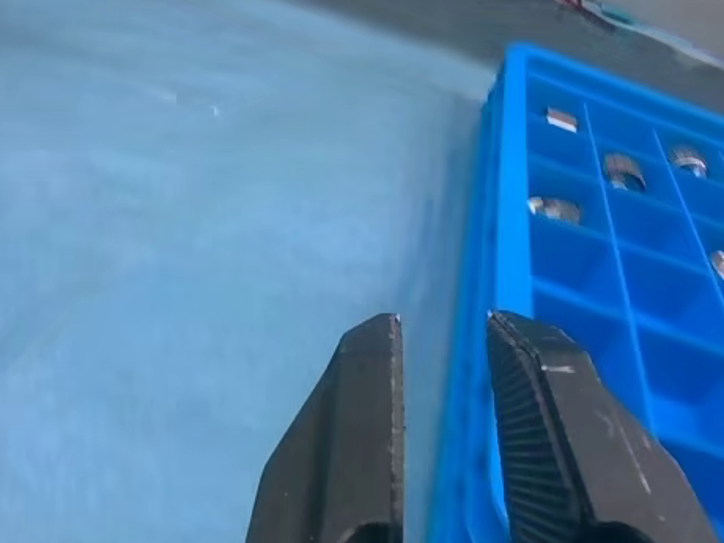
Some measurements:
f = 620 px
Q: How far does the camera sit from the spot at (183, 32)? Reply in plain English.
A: Looks like 0.392 meters.
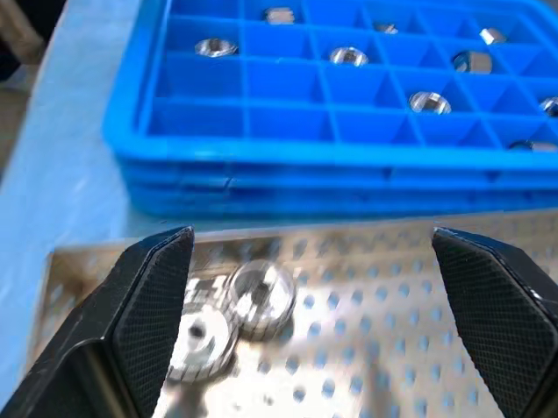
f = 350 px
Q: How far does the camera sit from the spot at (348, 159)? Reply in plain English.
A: Looks like 0.160 meters.
